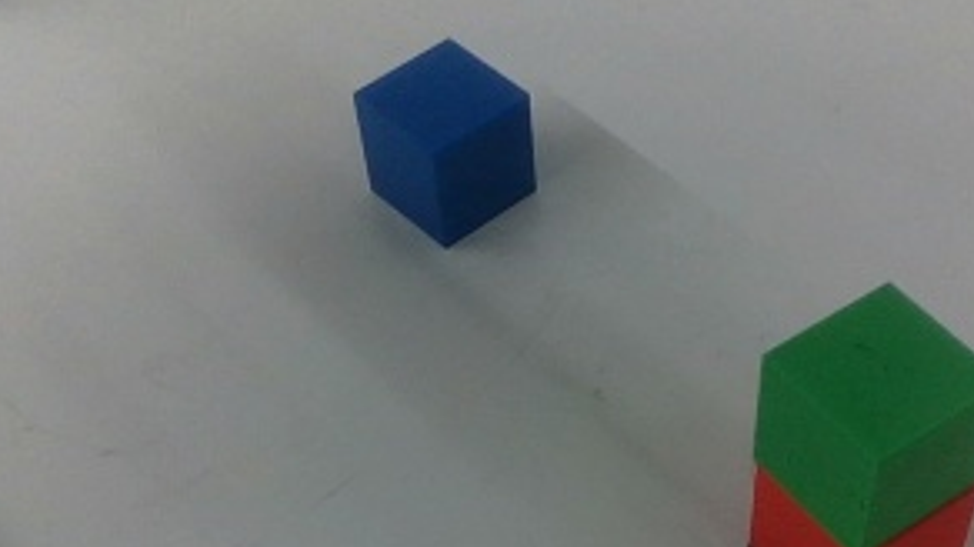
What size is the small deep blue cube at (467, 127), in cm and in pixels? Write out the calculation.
Real span ≈ 7.5 cm
Edge pixels: (375, 186), (525, 92)
Apparent span = √((525 − 375)² + (186 − 92)²) = 177 px
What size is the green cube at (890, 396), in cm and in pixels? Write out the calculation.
Real span ≈ 6.6 cm
Edge pixels: (795, 496), (950, 335)
Apparent span = √((950 − 795)² + (496 − 335)²) = 223 px
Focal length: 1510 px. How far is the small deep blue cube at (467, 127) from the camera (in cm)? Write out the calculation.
Distance from the camera = focal length × real span / apparent span = 1510 × 7.5 / 177 = 64.0 cm
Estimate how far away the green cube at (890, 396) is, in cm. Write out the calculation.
Distance from the camera = focal length × real span / apparent span = 1510 × 6.6 / 223 = 44.7 cm
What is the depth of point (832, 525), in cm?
45.4
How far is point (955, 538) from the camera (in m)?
0.483
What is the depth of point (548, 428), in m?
0.552
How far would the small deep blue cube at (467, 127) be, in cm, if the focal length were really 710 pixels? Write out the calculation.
Distance from the camera = focal length × real span / apparent span = 710 × 7.5 / 177 = 30.1 cm
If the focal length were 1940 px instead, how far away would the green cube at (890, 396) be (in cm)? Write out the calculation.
Distance from the camera = focal length × real span / apparent span = 1940 × 6.6 / 223 = 57.4 cm
